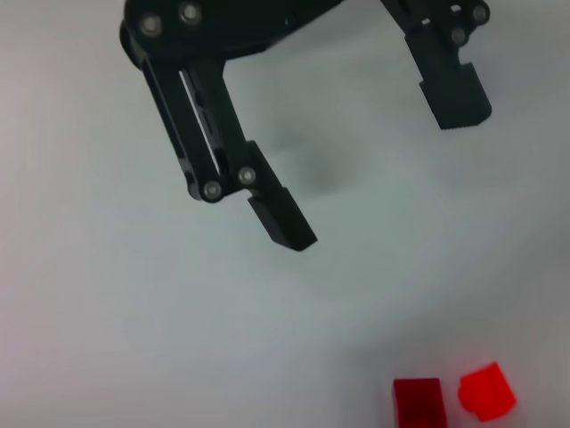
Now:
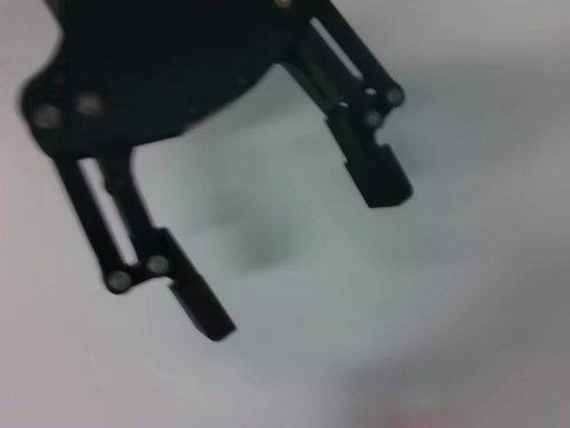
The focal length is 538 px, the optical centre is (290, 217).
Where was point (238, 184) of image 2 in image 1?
[291, 105]
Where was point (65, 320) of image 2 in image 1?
[124, 235]
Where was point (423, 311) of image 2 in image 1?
[478, 236]
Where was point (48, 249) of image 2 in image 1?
[104, 166]
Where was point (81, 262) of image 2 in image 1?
[137, 180]
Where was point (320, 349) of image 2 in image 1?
[373, 270]
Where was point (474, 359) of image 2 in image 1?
[528, 284]
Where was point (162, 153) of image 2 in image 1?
hidden
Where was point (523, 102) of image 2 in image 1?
out of view
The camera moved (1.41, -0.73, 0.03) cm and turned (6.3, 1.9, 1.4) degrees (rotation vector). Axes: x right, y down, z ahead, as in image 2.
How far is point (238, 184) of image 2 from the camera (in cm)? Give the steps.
In image 1: (291, 105)
Lens distortion: small
Corrected for the turn = (291, 105) rotated by (-6.3, -1.9, -1.4) degrees = (271, 166)
Disparity in x = 271 - 238 = 33 px
Pixels from centre = 271 - 290 = -19 px
Depth = (focal length × move right - pixels from centre × move ahead) / disparity = (538 × 1.41 - (-19) × 0.03) / 33 = (758.58 - (-0.57)) / 33 = 759.15 / 33 = 23.0 cm
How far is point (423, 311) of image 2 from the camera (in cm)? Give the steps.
In image 1: (478, 236)
Lens distortion: small
Corrected for the turn = (478, 236) rotated by (-6.3, -1.9, -1.4) degrees = (461, 291)
Disparity in x = 461 - 423 = 38 px
Pixels from centre = 461 - 290 = 171 px
Depth = (focal length × move right - pixels from centre × move ahead) / disparity = (538 × 1.41 - 171 × 0.03) / 38 = (758.58 - 5.13) / 38 = 753.45 / 38 = 19.8 cm
